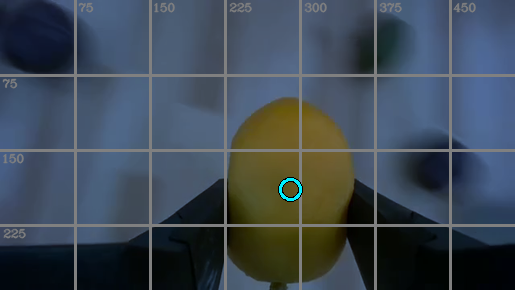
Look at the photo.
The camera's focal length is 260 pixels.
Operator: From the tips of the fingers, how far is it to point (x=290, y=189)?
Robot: 24 millimetres.
